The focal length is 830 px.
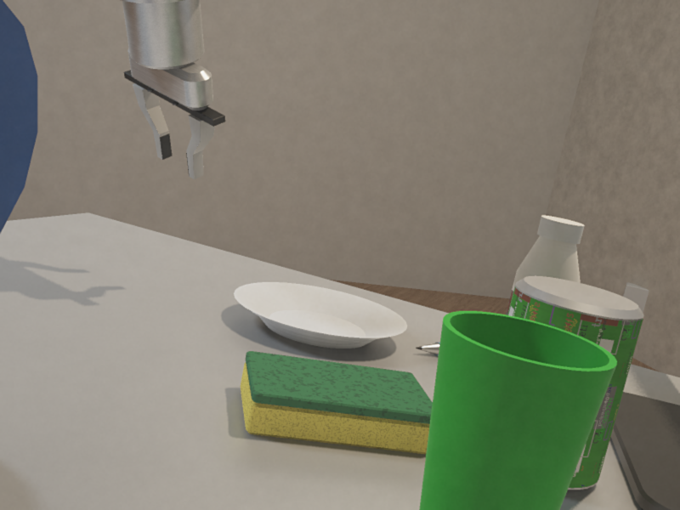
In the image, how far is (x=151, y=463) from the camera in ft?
1.34

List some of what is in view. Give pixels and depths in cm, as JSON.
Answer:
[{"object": "plate", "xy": [320, 314], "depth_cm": 72.7}, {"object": "sponge", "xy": [334, 403], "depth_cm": 46.8}]

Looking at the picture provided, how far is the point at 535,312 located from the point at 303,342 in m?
0.24

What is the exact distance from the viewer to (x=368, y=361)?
0.64 metres

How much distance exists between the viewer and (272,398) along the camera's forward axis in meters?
0.46

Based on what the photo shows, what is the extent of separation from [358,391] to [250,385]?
2.56 inches

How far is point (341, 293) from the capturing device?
2.481ft

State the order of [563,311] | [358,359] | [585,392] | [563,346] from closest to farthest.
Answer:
[585,392] → [563,346] → [563,311] → [358,359]

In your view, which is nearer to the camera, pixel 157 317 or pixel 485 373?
pixel 485 373

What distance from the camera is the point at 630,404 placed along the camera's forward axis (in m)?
0.63

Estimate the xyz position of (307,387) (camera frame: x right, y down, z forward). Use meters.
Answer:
(-0.019, 0.077, 0.484)

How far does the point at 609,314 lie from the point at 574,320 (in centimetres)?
1.9

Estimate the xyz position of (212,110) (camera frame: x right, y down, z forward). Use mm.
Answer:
(-99, -112, 638)

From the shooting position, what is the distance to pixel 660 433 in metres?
0.57

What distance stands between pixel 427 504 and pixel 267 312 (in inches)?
14.32

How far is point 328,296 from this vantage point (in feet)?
2.47

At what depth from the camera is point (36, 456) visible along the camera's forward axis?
394 mm

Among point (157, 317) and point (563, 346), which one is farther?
point (157, 317)
